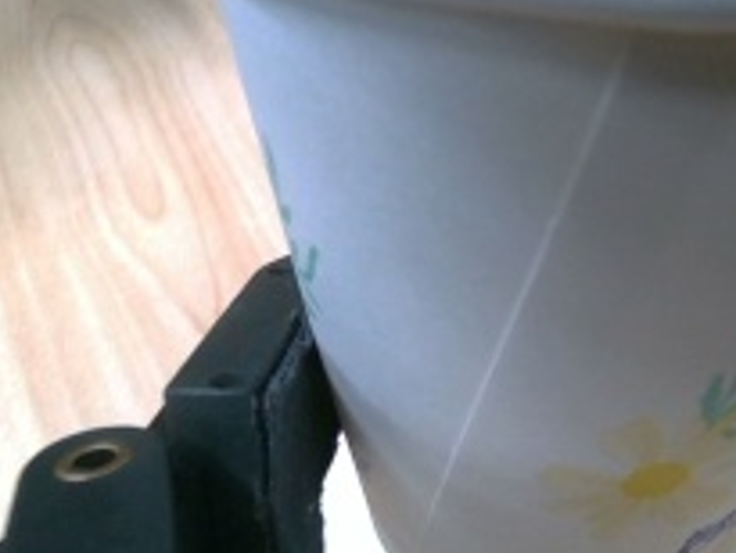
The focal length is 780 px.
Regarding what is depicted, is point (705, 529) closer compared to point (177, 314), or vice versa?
point (705, 529)

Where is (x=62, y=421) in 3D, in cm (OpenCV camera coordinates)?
(-6.6, 3.2, 18.8)

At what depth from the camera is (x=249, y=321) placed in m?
0.082

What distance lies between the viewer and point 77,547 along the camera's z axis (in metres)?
0.058

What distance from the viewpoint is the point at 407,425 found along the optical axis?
6.9cm

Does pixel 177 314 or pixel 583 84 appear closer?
pixel 583 84

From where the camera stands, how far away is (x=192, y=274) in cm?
20.7

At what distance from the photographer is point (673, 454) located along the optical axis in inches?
2.44

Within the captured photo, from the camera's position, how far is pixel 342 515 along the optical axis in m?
0.142

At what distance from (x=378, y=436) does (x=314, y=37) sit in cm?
4.1

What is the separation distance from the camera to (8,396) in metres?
0.196

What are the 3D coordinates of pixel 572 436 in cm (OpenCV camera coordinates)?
(1.6, 1.3, 6.1)

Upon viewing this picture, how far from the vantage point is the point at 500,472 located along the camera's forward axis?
2.62 inches

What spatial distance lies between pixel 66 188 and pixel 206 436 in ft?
0.615

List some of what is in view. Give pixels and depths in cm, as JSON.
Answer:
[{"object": "lowest paper cup", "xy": [597, 263], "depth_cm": 4.9}]

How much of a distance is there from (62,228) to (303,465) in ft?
0.557

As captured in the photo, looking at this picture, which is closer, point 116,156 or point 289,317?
point 289,317
